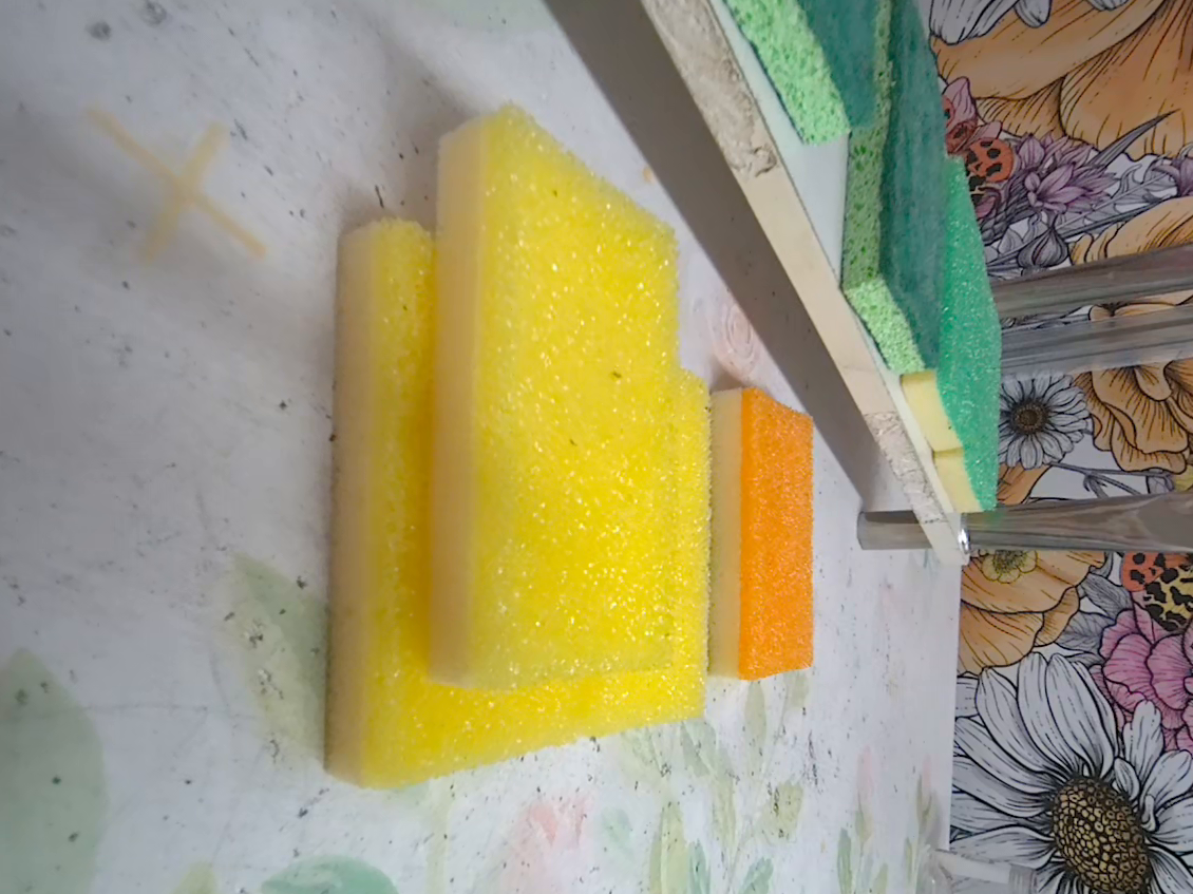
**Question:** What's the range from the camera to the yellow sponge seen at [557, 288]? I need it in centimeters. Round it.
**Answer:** about 16 centimeters

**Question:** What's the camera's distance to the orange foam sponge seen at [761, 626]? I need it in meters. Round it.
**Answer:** about 0.30 meters

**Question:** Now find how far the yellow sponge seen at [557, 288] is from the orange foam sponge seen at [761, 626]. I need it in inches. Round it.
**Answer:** about 7 inches

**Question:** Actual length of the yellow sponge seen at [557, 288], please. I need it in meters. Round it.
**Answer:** about 0.11 meters

